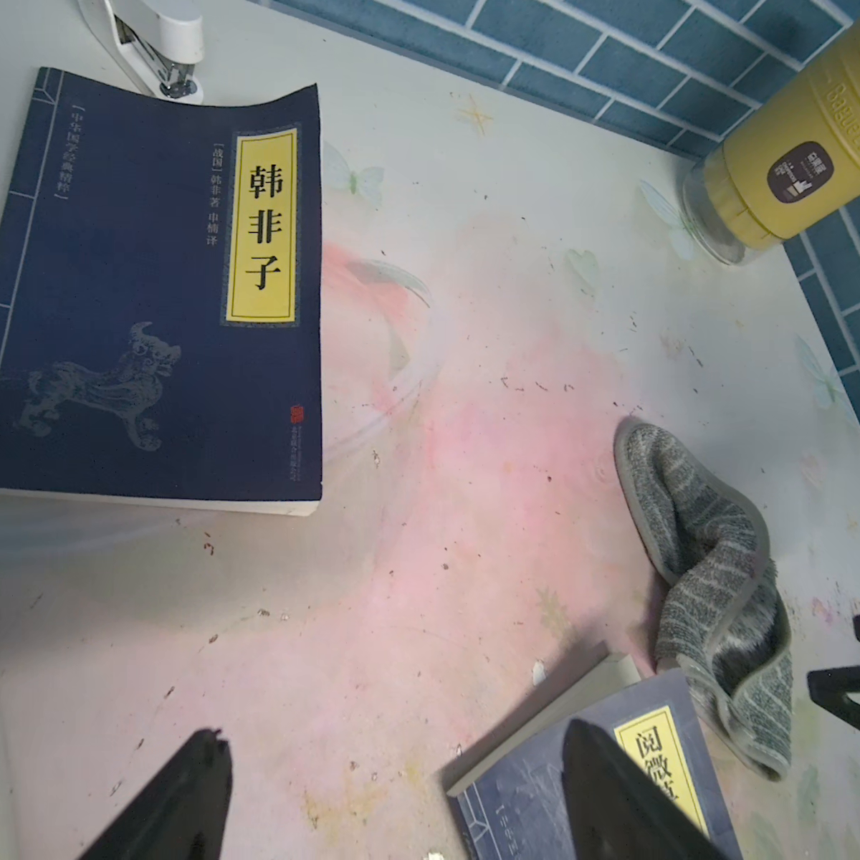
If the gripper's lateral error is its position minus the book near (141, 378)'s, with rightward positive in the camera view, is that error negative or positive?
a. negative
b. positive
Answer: b.
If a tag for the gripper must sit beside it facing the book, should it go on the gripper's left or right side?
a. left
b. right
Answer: a.
